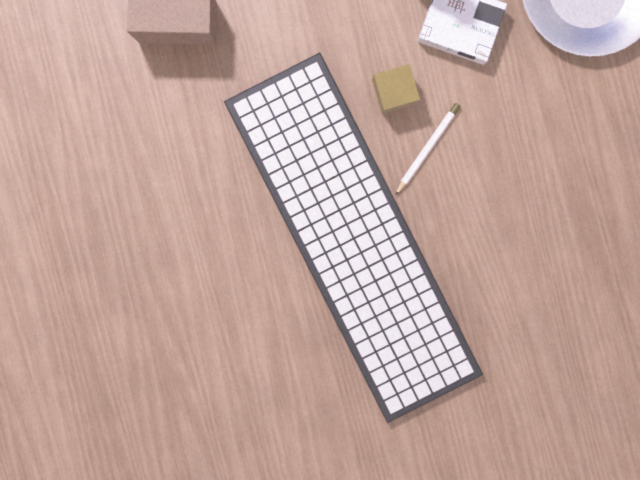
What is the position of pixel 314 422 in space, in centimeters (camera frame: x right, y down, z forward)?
(-0.7, 22.2, 121.2)

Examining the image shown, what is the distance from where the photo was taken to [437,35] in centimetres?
117.5

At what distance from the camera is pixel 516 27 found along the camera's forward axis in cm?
120.3

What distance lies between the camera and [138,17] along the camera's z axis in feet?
3.70

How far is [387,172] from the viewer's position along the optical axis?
120.7 centimetres

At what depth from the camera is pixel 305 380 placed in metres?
1.21

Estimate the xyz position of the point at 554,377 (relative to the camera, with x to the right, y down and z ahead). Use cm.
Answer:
(28.5, 16.7, 121.2)

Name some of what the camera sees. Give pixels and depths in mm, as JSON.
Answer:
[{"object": "box", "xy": [463, 27], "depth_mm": 1175}, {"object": "keyboard", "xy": [353, 237], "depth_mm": 1194}]

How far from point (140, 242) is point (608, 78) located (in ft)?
1.97

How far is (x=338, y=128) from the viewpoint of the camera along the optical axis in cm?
118.9

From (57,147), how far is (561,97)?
61.2 centimetres

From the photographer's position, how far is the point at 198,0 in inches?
44.37

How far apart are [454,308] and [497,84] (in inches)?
10.86

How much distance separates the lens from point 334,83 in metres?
1.19

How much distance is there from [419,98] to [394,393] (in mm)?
351
